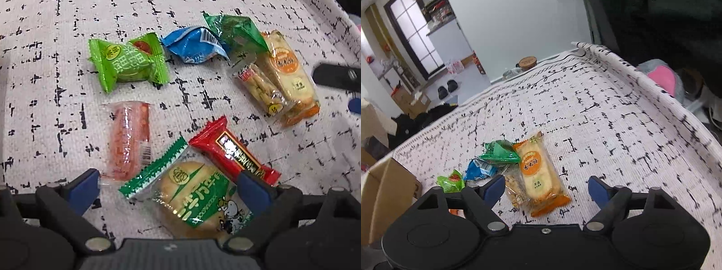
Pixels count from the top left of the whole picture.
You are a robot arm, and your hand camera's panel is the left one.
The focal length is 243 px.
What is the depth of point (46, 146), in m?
0.150
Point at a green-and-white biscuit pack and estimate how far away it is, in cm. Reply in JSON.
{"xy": [197, 198], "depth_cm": 13.4}
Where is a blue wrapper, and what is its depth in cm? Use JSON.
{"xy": [194, 45], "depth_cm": 19.4}
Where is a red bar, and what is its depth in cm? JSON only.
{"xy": [233, 152], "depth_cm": 16.4}
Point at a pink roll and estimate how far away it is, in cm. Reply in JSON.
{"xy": [128, 139], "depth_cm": 15.4}
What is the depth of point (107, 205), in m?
0.141
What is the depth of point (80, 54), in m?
0.193
